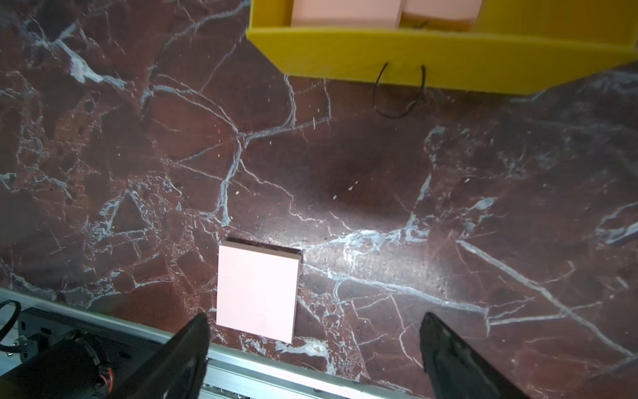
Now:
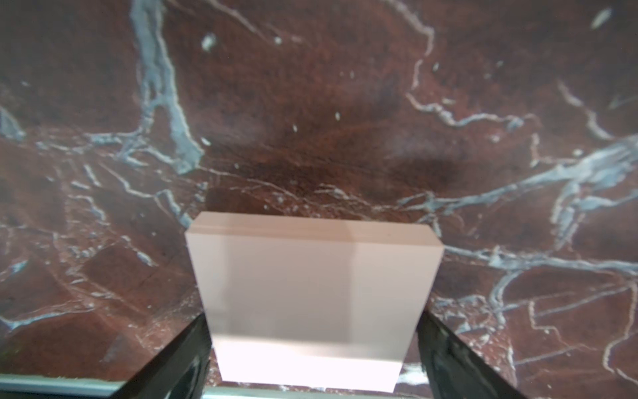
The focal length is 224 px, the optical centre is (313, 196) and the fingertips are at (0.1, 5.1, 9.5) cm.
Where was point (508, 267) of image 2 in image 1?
[335, 279]
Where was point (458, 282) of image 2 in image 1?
[317, 284]
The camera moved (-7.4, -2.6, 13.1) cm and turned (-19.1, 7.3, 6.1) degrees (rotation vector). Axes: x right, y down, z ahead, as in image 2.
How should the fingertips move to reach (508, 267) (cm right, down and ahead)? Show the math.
Match in image 1: (335, 279)
Lens distortion: small
Corrected for the turn = (335, 279) rotated by (19.1, -7.3, -6.1) degrees = (310, 200)
Disparity in x = 310 − 508 = -198 px
Pixels from centre = 310 − 313 = -3 px
Depth = (focal length × move right − pixels from centre × move ahead) ÷ disparity = (224 × (-7.4) − (-3) × 13.1) ÷ (-198) = (-1657.6 − (-39.3)) ÷ (-198) = -1618.3 ÷ (-198) = 8.2 cm
Right of the camera ≈ 7.1 cm
Down from the camera ≈ 2.4 cm
From the fingertips = (right, down, depth) − fingertips = (7.1, 2.4, 8.2) − (0.1, 5.1, 9.5) = (7.0, -2.7, -1.3) cm
Is that point where the fingertips would close? no
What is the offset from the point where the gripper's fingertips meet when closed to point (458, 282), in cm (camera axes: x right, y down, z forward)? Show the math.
Match in image 1: (317, 284)
Lens distortion: small
Corrected for the turn = (317, 284) rotated by (19.1, -7.3, -6.1) degrees = (294, 206)
Disparity in x = 294 − 458 = -164 px
Pixels from centre = 294 − 313 = -19 px
Depth = (focal length × move right − pixels from centre × move ahead) ÷ disparity = (224 × (-7.4) − (-19) × 13.1) ÷ (-164) = (-1657.6 − (-248.9)) ÷ (-164) = -1408.7 ÷ (-164) = 8.6 cm
Right of the camera ≈ 5.6 cm
Down from the camera ≈ 3.1 cm
From the fingertips = (right, down, depth) − fingertips = (5.6, 3.1, 8.6) − (0.1, 5.1, 9.5) = (5.5, -2.0, -0.9) cm
Is that point where the fingertips would close? no
